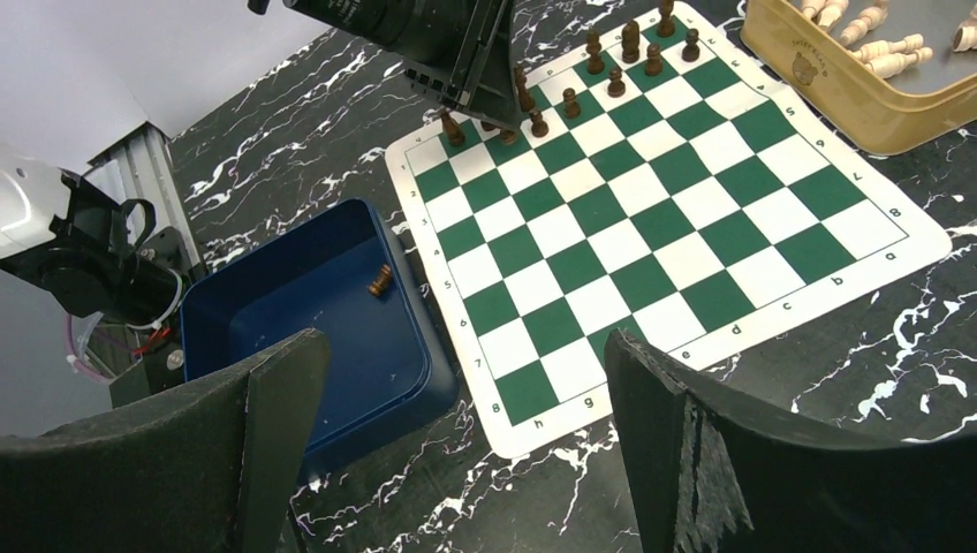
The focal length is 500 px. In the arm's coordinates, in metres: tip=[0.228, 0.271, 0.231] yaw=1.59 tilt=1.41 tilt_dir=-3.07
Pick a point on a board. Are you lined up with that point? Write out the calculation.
Board: pixel (690, 221)
Where the gripper would land if it went straight down: (570, 465)
Offset right in the picture ~ 0.108 m
Offset up in the picture ~ 0.169 m
Picture right, in the arm's axes = (cos(yaw), sin(yaw)) = (cos(1.59), sin(1.59)) = (-0.019, 1.000)
Picture up, in the arm's axes = (-sin(yaw), cos(yaw)) = (-1.000, -0.019)
Move = offset right * picture right + offset up * picture up = 0.108 * (-0.019, 1.000) + 0.169 * (-1.000, -0.019) = (-0.171, 0.105) m
New position = tip + move = (0.228, 0.271) + (-0.171, 0.105) = (0.057, 0.376) m
Distance to move = sqrt((-0.171)**2 + 0.105**2) = 0.201 m
Lined up (within 0.02 m)? 0.201 >= 0.02, so no
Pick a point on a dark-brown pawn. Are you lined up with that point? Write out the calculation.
Dark-brown pawn: pixel (652, 66)
Where the gripper would land if it went straight down: (570, 465)
Offset right in the picture ~ 0.109 m
Offset up in the picture ~ 0.336 m
Picture right, in the arm's axes = (cos(yaw), sin(yaw)) = (cos(1.59), sin(1.59)) = (-0.019, 1.000)
Picture up, in the arm's axes = (-sin(yaw), cos(yaw)) = (-1.000, -0.019)
Move = offset right * picture right + offset up * picture up = 0.109 * (-0.019, 1.000) + 0.336 * (-1.000, -0.019) = (-0.338, 0.103) m
New position = tip + move = (0.228, 0.271) + (-0.338, 0.103) = (-0.110, 0.374) m
Distance to move = sqrt((-0.338)**2 + 0.103**2) = 0.353 m
Lined up (within 0.02 m)? 0.353 >= 0.02, so no
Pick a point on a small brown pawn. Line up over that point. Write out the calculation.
Small brown pawn: pixel (690, 52)
Where the gripper would land if it went straight down: (570, 465)
Offset right in the picture ~ 0.144 m
Offset up in the picture ~ 0.342 m
Picture right, in the arm's axes = (cos(yaw), sin(yaw)) = (cos(1.59), sin(1.59)) = (-0.019, 1.000)
Picture up, in the arm's axes = (-sin(yaw), cos(yaw)) = (-1.000, -0.019)
Move = offset right * picture right + offset up * picture up = 0.144 * (-0.019, 1.000) + 0.342 * (-1.000, -0.019) = (-0.345, 0.138) m
New position = tip + move = (0.228, 0.271) + (-0.345, 0.138) = (-0.117, 0.409) m
Distance to move = sqrt((-0.345)**2 + 0.138**2) = 0.372 m
Already lined up (within 0.02 m)? 0.372 >= 0.02, so no
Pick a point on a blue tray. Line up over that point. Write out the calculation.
Blue tray: pixel (289, 288)
Where the gripper would land if it went straight down: (570, 465)
Offset right in the picture ~ -0.245 m
Offset up in the picture ~ 0.170 m
Picture right, in the arm's axes = (cos(yaw), sin(yaw)) = (cos(1.59), sin(1.59)) = (-0.019, 1.000)
Picture up, in the arm's axes = (-sin(yaw), cos(yaw)) = (-1.000, -0.019)
Move = offset right * picture right + offset up * picture up = -0.245 * (-0.019, 1.000) + 0.170 * (-1.000, -0.019) = (-0.165, -0.248) m
New position = tip + move = (0.228, 0.271) + (-0.165, -0.248) = (0.063, 0.023) m
Distance to move = sqrt((-0.165)**2 + (-0.248)**2) = 0.298 m
Already lined up (within 0.02 m)? 0.298 >= 0.02, so no
